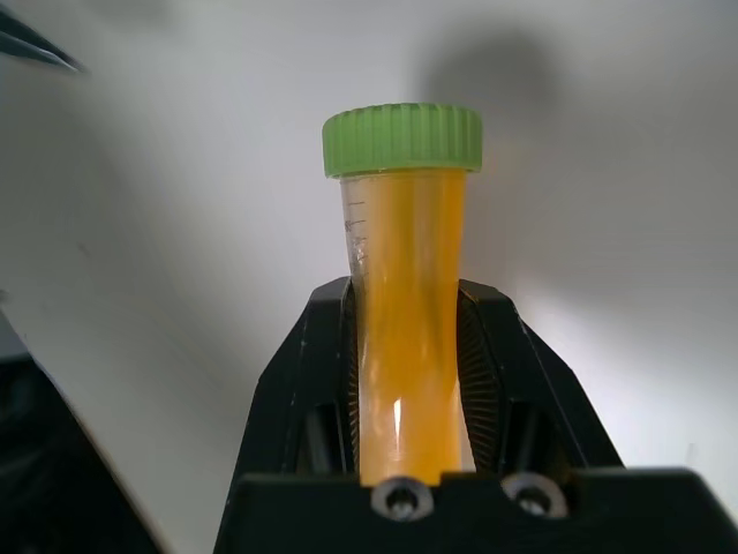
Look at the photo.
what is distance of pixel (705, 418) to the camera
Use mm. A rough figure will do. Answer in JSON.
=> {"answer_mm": 112}
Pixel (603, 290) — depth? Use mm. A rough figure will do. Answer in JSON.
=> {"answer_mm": 116}
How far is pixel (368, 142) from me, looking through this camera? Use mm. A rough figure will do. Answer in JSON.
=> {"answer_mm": 80}
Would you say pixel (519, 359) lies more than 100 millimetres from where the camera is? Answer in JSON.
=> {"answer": false}
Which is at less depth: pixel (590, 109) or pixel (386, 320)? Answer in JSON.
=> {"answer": "pixel (386, 320)"}
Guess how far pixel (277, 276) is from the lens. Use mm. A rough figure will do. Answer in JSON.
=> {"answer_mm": 151}
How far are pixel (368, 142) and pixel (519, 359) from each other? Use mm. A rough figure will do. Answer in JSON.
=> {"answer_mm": 44}
